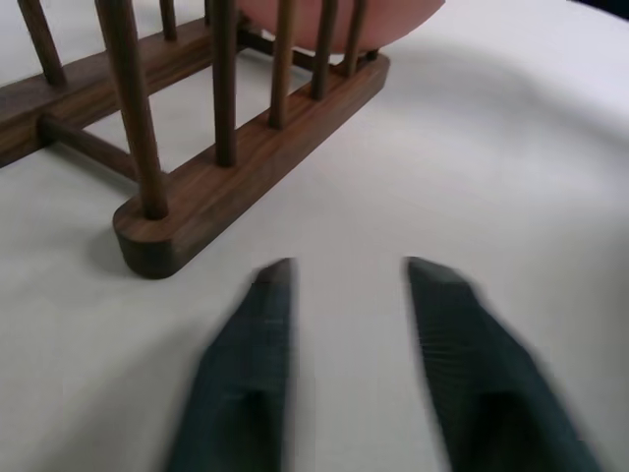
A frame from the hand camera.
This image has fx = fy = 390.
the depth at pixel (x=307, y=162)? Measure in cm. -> Depth: 19.9 centimeters.
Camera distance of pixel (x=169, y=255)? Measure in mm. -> Estimated at 133 millimeters.
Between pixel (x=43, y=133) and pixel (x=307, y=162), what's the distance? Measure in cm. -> Best guess: 12.1 centimeters.
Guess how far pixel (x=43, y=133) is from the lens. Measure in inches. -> Its depth is about 6.8 inches.
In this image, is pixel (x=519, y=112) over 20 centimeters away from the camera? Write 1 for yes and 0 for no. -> 1
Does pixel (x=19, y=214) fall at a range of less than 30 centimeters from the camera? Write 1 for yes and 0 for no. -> 1
